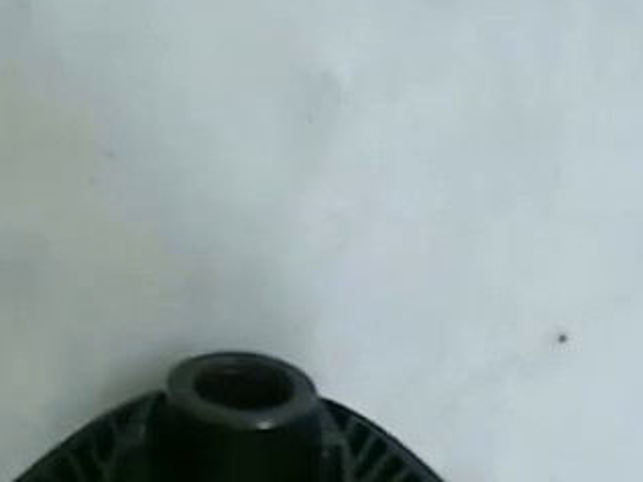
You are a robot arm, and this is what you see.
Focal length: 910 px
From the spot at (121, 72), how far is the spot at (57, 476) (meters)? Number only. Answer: 0.053
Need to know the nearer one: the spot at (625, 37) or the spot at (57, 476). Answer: spot at (57, 476)
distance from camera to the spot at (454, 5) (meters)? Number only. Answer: 0.127
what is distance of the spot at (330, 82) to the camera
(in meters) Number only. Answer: 0.126
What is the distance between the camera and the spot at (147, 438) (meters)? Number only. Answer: 0.118
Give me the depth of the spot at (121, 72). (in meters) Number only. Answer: 0.122
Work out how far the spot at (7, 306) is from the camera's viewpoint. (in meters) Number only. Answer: 0.125
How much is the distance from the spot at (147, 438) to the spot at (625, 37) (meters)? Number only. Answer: 0.084
